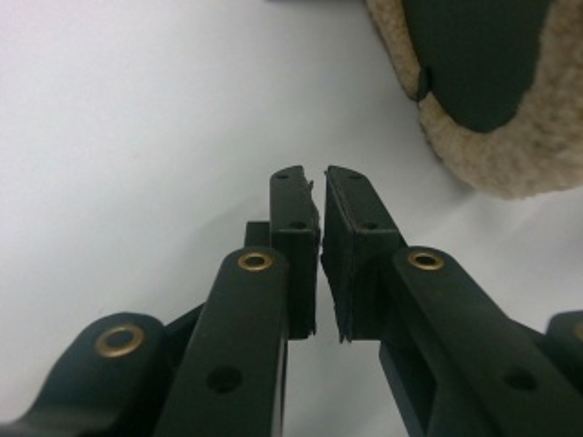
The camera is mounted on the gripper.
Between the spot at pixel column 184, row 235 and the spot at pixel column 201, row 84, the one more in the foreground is the spot at pixel column 184, row 235.
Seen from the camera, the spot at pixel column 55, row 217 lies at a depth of 128 mm.
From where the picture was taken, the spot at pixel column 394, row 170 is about 156 mm away.
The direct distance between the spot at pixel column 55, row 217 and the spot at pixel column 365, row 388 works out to 113 mm.
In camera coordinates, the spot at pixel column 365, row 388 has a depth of 122 mm.
